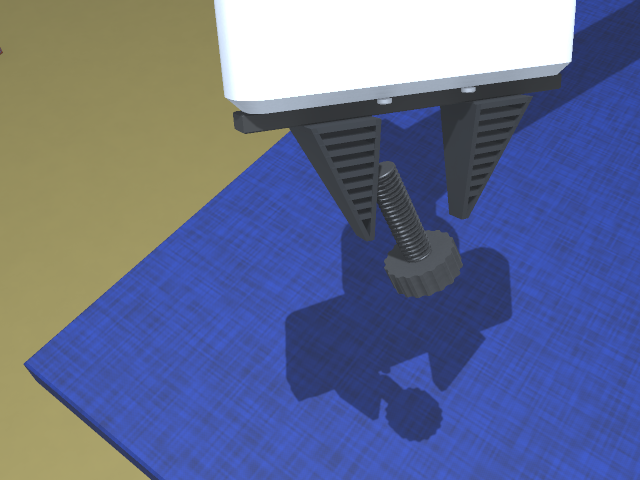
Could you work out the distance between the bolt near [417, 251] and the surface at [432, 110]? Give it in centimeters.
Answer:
37.0 cm
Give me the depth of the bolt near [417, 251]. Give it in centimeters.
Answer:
24.1 cm
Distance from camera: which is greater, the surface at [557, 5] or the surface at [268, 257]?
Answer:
The surface at [268, 257]
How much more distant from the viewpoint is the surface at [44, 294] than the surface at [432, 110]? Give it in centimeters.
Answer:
85.5 cm
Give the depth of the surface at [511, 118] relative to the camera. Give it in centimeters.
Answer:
23.8 cm
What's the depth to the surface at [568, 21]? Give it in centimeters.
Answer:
22.9 cm
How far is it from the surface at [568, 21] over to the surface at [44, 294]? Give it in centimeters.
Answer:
141.8 cm
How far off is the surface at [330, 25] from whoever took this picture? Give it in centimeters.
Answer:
19.1 cm
